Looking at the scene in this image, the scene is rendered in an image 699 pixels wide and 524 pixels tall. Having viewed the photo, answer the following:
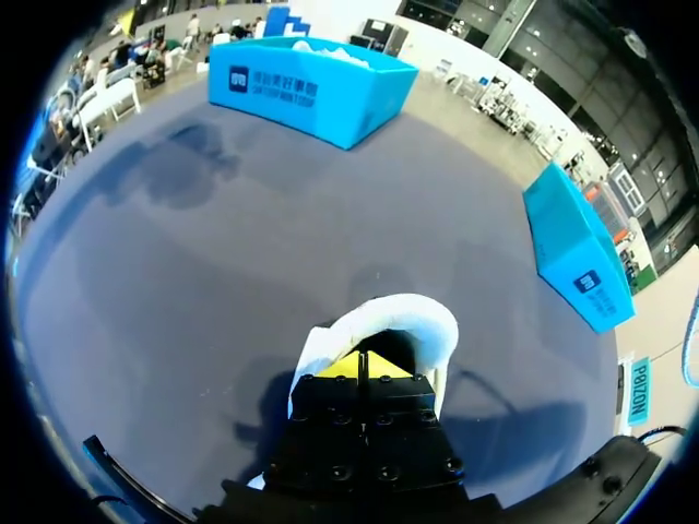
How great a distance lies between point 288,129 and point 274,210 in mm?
192

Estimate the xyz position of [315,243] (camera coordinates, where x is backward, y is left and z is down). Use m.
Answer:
(-0.232, 0.051, -0.025)

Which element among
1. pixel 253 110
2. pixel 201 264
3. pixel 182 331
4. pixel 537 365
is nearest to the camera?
pixel 182 331

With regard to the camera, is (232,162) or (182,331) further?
(232,162)

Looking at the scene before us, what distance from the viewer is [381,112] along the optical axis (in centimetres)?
35.5

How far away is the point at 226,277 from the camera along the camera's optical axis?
0.610 feet

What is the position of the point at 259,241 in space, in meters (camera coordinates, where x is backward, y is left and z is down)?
(-0.213, 0.106, -0.027)

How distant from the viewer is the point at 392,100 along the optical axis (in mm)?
365

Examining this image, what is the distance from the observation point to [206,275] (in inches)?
7.07

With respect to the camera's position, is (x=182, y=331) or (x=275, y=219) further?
(x=275, y=219)

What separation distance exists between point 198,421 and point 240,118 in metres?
0.45

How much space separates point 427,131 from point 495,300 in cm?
43.6

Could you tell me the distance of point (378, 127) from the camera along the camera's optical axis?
40.2cm

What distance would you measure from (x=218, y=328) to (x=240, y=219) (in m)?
0.12

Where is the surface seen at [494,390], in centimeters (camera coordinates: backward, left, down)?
(-21.0, -15.1, 14.2)

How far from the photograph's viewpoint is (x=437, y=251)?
280 mm

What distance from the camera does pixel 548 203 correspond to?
1.237 ft

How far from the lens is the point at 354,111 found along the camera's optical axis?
27.4 centimetres

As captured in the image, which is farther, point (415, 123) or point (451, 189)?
point (415, 123)

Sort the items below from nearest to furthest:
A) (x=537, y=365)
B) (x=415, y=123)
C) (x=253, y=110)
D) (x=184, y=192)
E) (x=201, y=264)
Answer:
(x=201, y=264)
(x=184, y=192)
(x=537, y=365)
(x=253, y=110)
(x=415, y=123)

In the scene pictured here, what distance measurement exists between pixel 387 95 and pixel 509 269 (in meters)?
0.35

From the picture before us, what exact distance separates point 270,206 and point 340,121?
0.576 feet

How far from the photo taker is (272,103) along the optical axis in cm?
29.4
